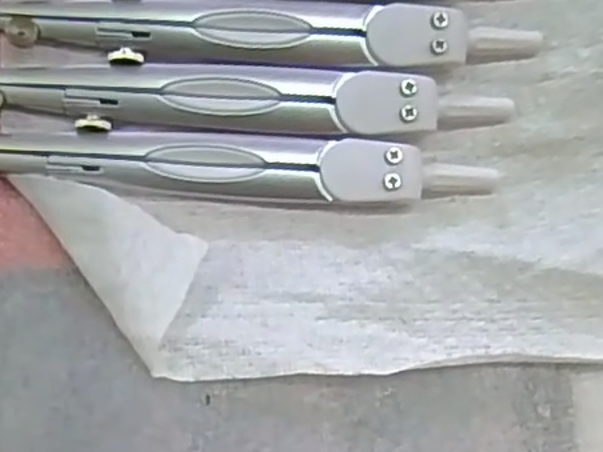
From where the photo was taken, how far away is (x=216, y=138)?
18.3cm

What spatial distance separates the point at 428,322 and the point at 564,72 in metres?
0.069

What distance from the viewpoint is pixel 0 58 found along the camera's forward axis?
0.181 meters

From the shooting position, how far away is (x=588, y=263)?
0.190 meters

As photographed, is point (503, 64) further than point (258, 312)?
Yes

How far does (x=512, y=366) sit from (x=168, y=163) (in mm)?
92

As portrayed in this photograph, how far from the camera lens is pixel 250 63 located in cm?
18.5

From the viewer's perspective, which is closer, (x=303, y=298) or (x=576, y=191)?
(x=303, y=298)

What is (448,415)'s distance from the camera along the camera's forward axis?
178 mm

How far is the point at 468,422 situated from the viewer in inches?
7.05

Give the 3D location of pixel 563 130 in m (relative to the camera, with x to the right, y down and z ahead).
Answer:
(0.064, -0.023, 0.194)

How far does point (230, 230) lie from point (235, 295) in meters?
0.017

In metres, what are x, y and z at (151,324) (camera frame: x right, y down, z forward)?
(-0.030, 0.020, 0.160)

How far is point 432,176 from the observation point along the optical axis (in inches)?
7.35

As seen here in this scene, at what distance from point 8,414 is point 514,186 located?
0.125m

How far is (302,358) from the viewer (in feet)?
0.543

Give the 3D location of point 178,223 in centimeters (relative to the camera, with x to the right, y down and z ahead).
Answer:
(-2.8, -0.1, 18.3)

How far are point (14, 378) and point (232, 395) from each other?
0.045 m

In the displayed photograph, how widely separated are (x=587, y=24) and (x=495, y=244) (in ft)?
0.191

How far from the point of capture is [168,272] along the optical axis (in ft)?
0.548
